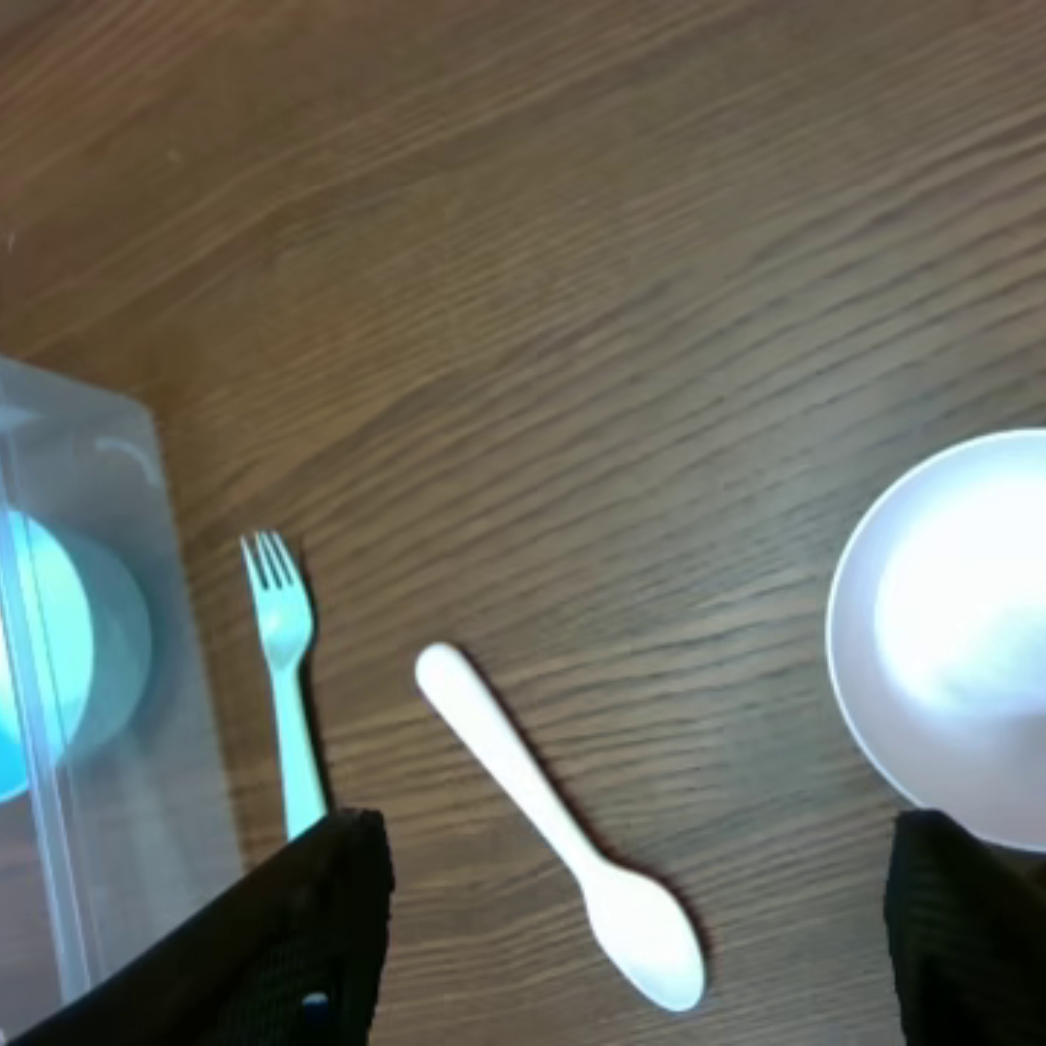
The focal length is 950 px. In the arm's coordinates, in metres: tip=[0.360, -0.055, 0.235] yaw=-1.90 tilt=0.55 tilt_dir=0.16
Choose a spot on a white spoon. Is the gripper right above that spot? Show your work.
White spoon: at (640, 928)
Going straight down, the gripper lands at: (817, 658)
Offset right in the picture ≈ -0.060 m
Offset up in the picture ≈ -0.096 m
Picture right, in the arm's axes = (cos(yaw), sin(yaw)) = (cos(-1.90), sin(-1.90)) = (-0.323, -0.946)
Picture up, in the arm's axes = (-sin(yaw), cos(yaw)) = (0.946, -0.323)
Move = offset right · picture right + offset up · picture up = -0.060 · (-0.323, -0.946) + (-0.096) · (0.946, -0.323) = (-0.071, 0.088) m
Goal = tip + move = (0.360, -0.055) + (-0.071, 0.088) = (0.289, 0.033) m
Distance to move = √((-0.071)² + 0.088²) = 0.113 m
Lined up (within 0.02 m)? 0.113 ≥ 0.02, so no
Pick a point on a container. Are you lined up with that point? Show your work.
Container: at (143, 826)
Going straight down, the gripper lands at: (817, 658)
Offset right in the picture ≈ -0.243 m
Offset up in the picture ≈ -0.067 m
Picture right, in the arm's axes = (cos(yaw), sin(yaw)) = (cos(-1.90), sin(-1.90)) = (-0.323, -0.946)
Picture up, in the arm's axes = (-sin(yaw), cos(yaw)) = (0.946, -0.323)
Move = offset right · picture right + offset up · picture up = -0.243 · (-0.323, -0.946) + (-0.067) · (0.946, -0.323) = (0.015, 0.252) m
Goal = tip + move = (0.360, -0.055) + (0.015, 0.252) = (0.375, 0.197) m
Distance to move = √(0.015² + 0.252²) = 0.252 m
Lined up (within 0.02 m)? 0.252 ≥ 0.02, so no
